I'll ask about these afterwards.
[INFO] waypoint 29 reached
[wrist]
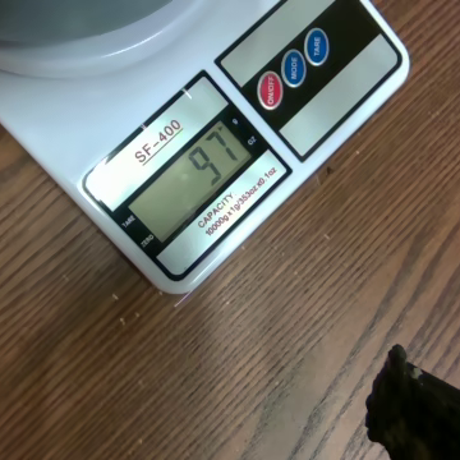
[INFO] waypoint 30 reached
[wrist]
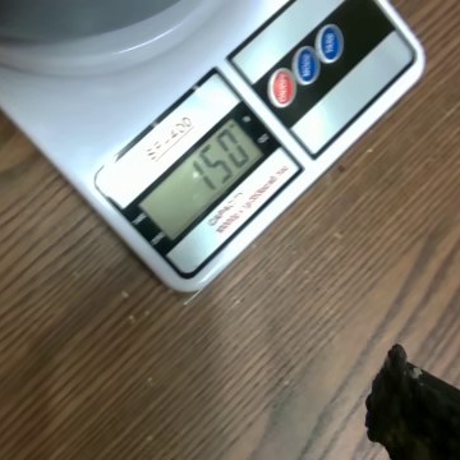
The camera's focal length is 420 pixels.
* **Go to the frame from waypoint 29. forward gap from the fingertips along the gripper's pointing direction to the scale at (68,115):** 9.4cm
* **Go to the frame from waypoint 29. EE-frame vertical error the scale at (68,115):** 4.2cm up
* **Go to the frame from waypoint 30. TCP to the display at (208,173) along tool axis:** 8.9cm
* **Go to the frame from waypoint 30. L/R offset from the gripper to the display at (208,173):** 1.0cm to the right
